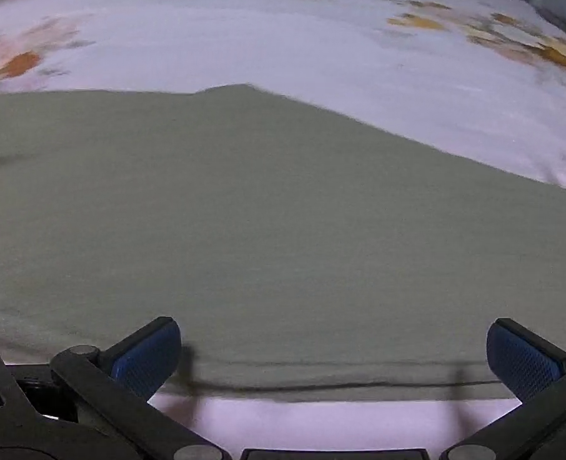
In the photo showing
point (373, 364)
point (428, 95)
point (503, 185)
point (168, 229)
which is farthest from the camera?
point (428, 95)

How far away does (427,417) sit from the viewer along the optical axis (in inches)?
7.36

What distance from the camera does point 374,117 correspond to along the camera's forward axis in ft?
1.316

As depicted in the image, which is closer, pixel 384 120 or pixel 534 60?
pixel 384 120

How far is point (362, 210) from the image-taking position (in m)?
0.285

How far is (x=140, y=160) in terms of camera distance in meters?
0.286

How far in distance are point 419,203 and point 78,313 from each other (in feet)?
0.716

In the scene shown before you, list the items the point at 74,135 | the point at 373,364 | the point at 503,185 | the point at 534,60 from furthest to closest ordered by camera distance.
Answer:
the point at 534,60 > the point at 503,185 > the point at 74,135 > the point at 373,364

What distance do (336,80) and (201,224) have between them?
0.858ft

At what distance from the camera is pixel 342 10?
659 millimetres

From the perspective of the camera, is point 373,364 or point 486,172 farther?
point 486,172

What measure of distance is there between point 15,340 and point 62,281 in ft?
0.128

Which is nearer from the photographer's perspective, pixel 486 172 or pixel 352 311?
pixel 352 311

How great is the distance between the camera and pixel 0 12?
53.7 centimetres

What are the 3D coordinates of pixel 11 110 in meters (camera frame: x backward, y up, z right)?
(-0.309, 0.088, -0.211)

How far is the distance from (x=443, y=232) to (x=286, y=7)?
0.483 meters

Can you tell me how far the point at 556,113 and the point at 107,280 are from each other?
20.90 inches

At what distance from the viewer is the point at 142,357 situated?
0.116 meters

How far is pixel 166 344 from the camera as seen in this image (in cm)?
13.1

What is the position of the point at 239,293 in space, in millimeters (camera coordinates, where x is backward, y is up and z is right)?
(-222, -30, -21)

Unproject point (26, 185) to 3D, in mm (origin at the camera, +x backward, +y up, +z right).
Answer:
(-252, 25, -156)

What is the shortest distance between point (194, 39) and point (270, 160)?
270 mm

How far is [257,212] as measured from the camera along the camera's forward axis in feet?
0.880
